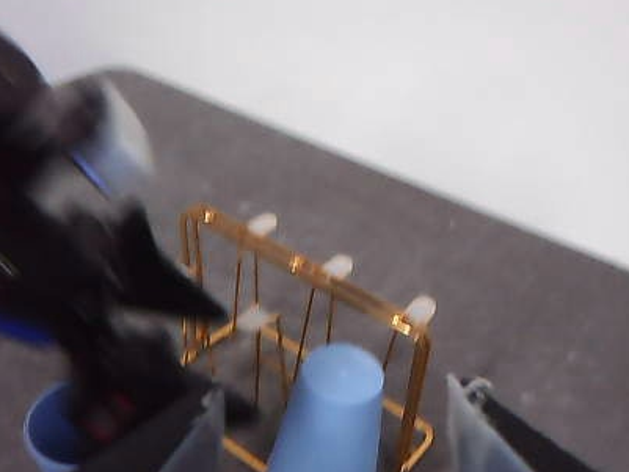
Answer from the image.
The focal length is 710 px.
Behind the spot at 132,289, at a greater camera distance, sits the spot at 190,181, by 51 centimeters.
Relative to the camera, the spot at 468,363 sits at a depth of 68 centimeters.
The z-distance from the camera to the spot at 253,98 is 102 centimeters.
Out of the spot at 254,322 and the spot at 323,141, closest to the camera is the spot at 254,322.
